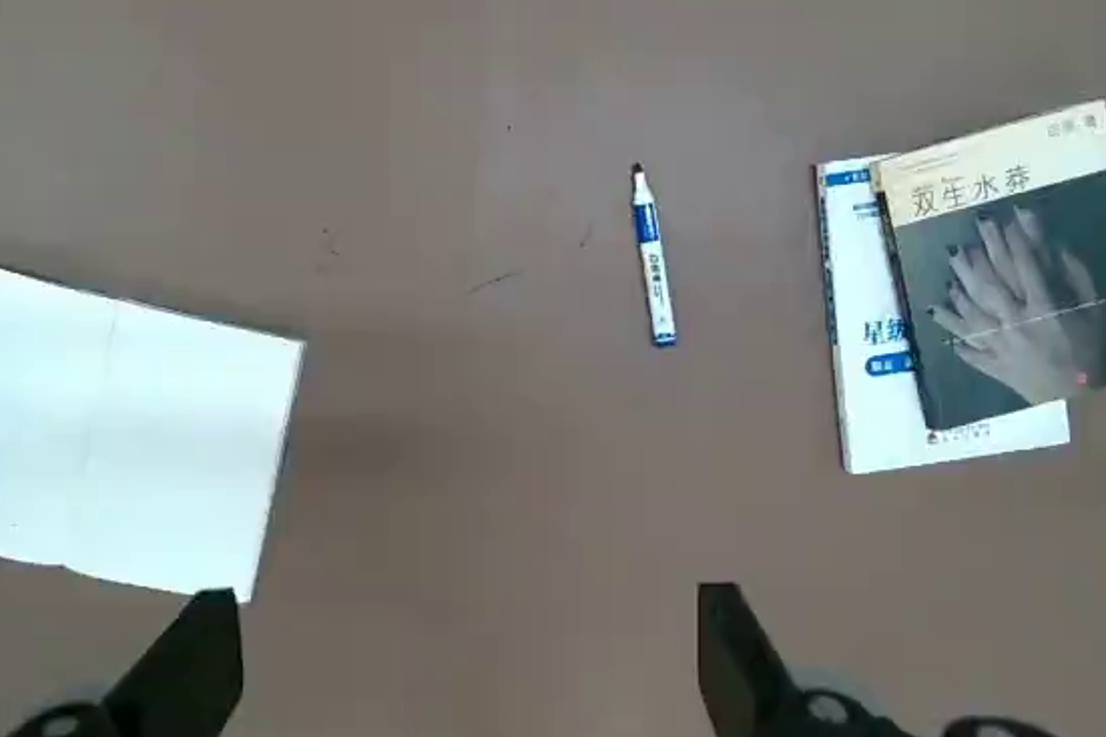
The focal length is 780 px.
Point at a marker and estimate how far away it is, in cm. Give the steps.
Pixel: (643, 201)
Edges: (638, 165), (666, 345)
Apparent span = √((666 - 638)² + (345 - 165)²) = 182 px
Actual span ≈ 13.6 cm
Depth = focal length × actual span / apparent span = 780 × 13.6 / 182 = 58.3 cm
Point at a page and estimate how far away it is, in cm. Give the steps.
Pixel: (191, 412)
Edges: (154, 587), (210, 324)
Apparent span = √((210 - 154)² + (587 - 324)²) = 269 px
Actual span ≈ 20.6 cm
Depth = focal length × actual span / apparent span = 780 × 20.6 / 269 = 59.7 cm
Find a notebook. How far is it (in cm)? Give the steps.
Pixel: (95, 434)
Edges: (53, 566), (111, 299)
Apparent span = √((111 - 53)² + (566 - 299)²) = 273 px
Actual span ≈ 20.8 cm
Depth = focal length × actual span / apparent span = 780 × 20.8 / 273 = 59.4 cm
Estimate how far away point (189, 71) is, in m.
0.564
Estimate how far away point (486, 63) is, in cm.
56.9
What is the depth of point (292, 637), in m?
0.607
